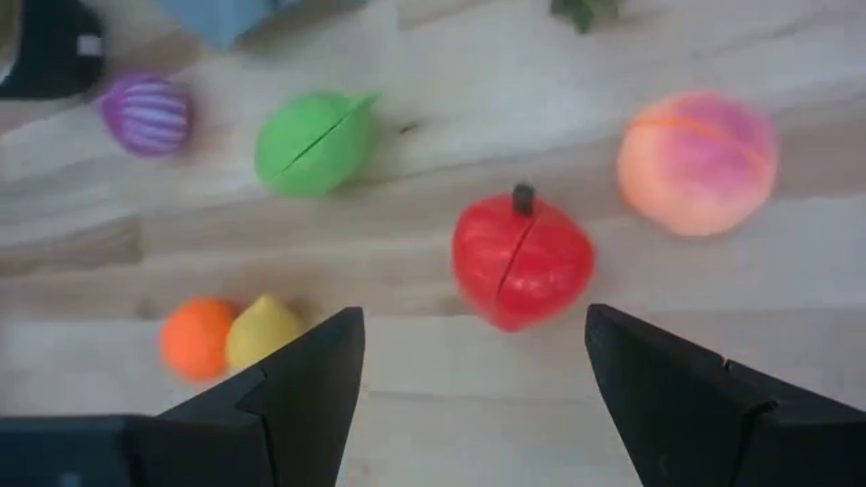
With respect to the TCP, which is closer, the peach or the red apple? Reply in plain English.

Weighing the peach against the red apple, the one closer to the hand is the red apple.

